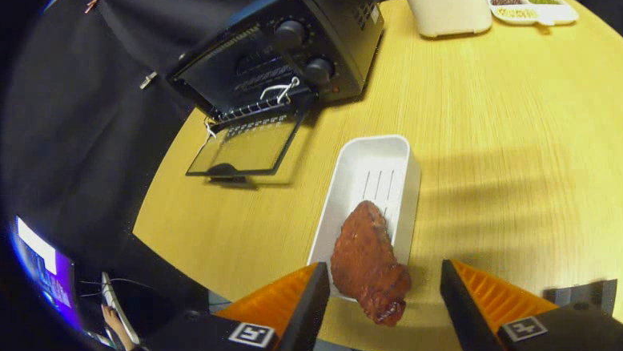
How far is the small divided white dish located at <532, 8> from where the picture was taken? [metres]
0.225 m
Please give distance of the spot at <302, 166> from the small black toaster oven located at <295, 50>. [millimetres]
172 mm
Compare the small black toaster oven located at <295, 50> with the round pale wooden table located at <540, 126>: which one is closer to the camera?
The round pale wooden table
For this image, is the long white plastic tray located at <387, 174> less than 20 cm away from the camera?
No
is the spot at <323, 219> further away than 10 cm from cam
Yes
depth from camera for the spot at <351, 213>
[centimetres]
23.8 cm
